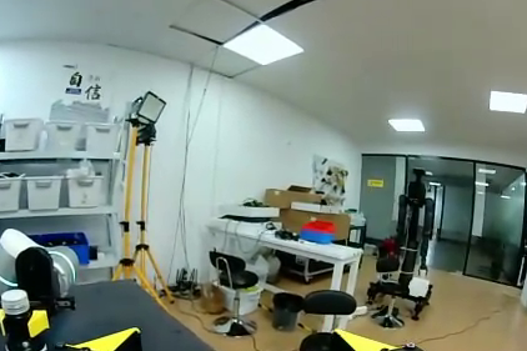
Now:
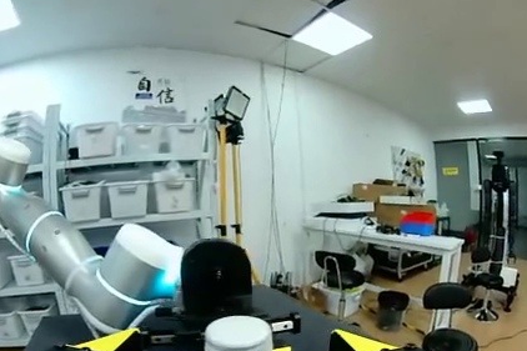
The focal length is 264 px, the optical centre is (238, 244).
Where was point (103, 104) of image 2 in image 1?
[36, 95]
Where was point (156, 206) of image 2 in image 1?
[68, 201]
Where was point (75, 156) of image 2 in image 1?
[2, 148]
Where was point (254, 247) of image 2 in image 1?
[160, 243]
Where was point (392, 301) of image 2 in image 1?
[286, 303]
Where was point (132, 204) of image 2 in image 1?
[47, 197]
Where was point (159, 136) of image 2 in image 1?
[78, 134]
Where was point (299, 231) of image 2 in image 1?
[205, 231]
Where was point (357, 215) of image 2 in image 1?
[260, 219]
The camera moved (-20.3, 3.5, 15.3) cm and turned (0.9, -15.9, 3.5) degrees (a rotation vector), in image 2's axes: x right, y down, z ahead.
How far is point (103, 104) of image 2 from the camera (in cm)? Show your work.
In image 1: (36, 95)
Lens distortion: too large to triangulate
Depth ≈ 181.4 cm
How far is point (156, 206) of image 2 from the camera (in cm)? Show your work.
In image 1: (68, 201)
Lens distortion: too large to triangulate
Depth ≈ 172.3 cm
